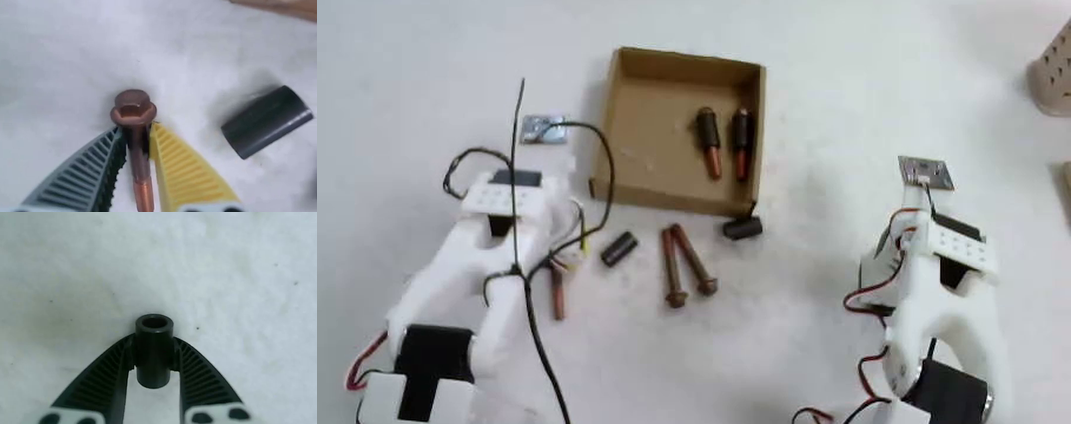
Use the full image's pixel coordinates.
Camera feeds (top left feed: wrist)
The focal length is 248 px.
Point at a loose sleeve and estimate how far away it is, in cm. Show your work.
Location: (266, 128)
Edges: (228, 142), (300, 99)
Size in the image = √((300 - 228)² + (142 - 99)²) = 84 px
True size ≈ 3.5 cm
Depth = focal length × true size / size in the image = 248 × 3.5 / 84 = 10.3 cm
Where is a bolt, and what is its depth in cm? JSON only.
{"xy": [132, 112], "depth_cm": 11.0}
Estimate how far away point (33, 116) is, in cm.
12.5
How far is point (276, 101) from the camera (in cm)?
10.8
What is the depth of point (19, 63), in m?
0.116
